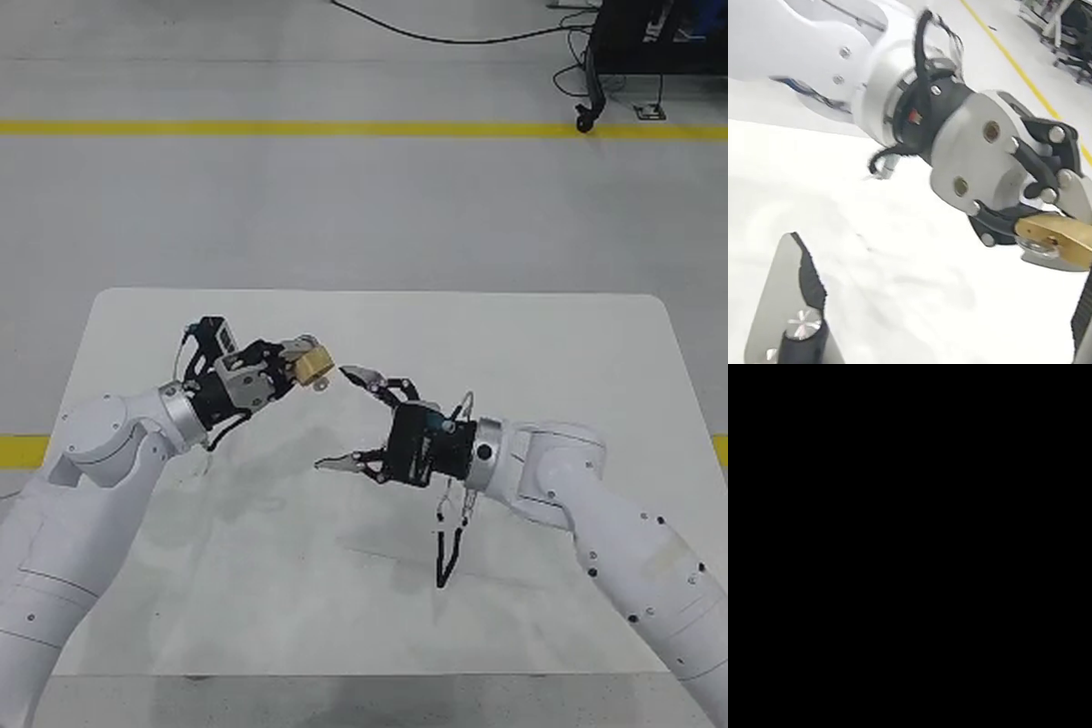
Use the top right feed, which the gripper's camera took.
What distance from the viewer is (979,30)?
4154 millimetres

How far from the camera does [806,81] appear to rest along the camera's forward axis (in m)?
0.27

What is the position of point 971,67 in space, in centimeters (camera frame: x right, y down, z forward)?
(54.0, -97.5, 317.3)

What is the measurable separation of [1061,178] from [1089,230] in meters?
0.03

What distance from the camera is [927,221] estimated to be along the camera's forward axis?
0.49 metres

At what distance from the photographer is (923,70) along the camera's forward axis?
23.9 centimetres

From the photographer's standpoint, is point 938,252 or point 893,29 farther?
point 938,252

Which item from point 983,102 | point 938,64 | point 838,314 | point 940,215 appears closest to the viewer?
point 983,102

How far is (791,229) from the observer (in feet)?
1.38

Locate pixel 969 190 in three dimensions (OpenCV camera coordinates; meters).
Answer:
(0.038, 0.005, 0.223)

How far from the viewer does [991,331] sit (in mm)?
375

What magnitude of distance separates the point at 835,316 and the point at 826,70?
0.22 m

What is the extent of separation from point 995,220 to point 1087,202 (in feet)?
0.17

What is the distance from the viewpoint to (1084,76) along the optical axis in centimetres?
439.7

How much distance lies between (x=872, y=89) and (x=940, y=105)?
49mm

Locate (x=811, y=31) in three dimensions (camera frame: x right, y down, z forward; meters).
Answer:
(-0.061, -0.096, 0.247)

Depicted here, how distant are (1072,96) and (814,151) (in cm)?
364.1

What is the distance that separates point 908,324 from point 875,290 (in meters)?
0.05

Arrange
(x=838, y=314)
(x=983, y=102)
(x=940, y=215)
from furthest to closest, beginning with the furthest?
1. (x=940, y=215)
2. (x=838, y=314)
3. (x=983, y=102)

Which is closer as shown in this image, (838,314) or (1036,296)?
(838,314)

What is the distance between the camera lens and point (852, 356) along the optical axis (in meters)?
0.32

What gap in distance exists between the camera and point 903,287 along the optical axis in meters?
0.39

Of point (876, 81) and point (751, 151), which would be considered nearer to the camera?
point (876, 81)
